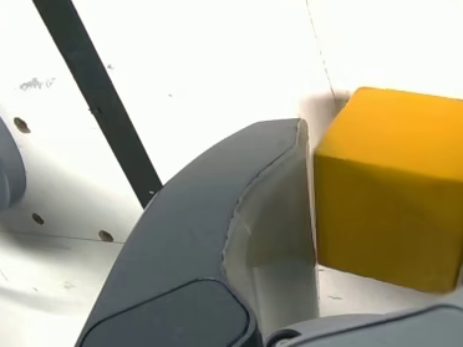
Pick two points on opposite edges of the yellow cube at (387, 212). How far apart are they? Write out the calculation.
Physical span: about 5.5 cm
Edge pixels: (374, 278), (413, 92)
Span in the image = sqrt((413 - 374)^2 + (278 - 92)^2) = 190 px
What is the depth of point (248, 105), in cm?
17.3
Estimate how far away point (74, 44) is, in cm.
18.9
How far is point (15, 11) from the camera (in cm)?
19.2
